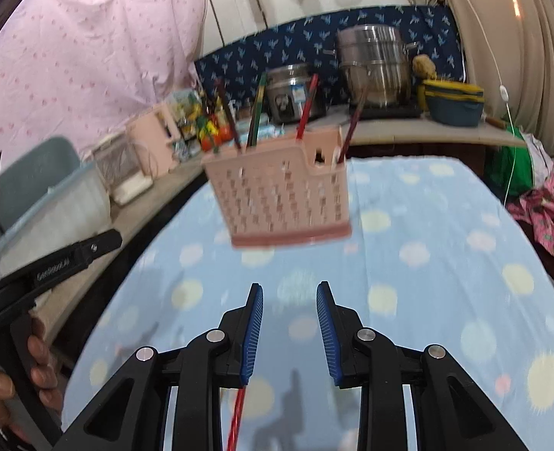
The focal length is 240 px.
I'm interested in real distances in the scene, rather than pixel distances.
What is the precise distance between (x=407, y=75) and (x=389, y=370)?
96.4 cm

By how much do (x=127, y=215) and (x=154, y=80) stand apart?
840 mm

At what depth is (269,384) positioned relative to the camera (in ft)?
0.613

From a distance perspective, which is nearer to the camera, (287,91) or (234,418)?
(234,418)

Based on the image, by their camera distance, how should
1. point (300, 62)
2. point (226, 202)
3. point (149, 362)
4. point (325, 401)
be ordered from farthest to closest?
1. point (300, 62)
2. point (226, 202)
3. point (325, 401)
4. point (149, 362)

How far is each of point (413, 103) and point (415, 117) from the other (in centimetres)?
5.9

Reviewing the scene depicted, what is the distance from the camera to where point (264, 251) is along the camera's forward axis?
1.133ft

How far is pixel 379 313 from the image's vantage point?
0.216 meters

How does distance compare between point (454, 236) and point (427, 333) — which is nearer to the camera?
point (427, 333)

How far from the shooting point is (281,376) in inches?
7.54

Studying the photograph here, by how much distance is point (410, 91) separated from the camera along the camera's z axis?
0.693 metres

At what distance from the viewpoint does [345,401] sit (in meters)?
0.156

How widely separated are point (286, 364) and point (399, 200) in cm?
31.7

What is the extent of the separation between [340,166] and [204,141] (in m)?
0.795

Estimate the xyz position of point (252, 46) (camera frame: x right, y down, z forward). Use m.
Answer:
(-0.142, -0.953, 1.000)

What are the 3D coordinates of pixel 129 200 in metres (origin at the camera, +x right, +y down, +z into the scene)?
(-0.460, -0.081, 0.632)

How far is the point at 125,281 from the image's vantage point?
37.8cm

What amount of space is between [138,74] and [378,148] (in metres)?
1.094

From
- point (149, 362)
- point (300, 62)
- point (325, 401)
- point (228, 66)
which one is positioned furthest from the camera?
point (228, 66)

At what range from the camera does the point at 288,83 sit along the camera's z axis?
2.778 ft

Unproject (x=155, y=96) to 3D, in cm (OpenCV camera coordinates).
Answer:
(-62.8, -65.8, 96.6)

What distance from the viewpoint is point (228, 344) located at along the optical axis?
2.88 inches
